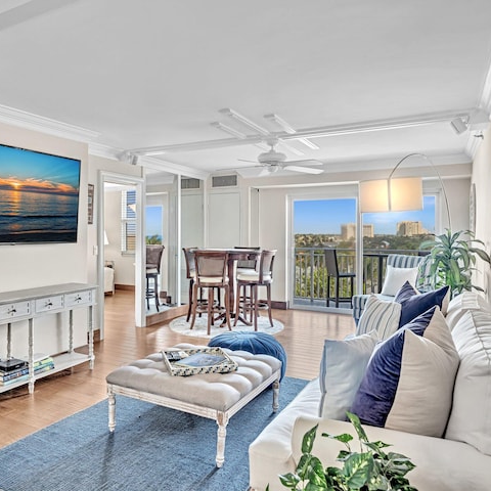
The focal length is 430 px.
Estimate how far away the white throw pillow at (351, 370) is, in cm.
174.4
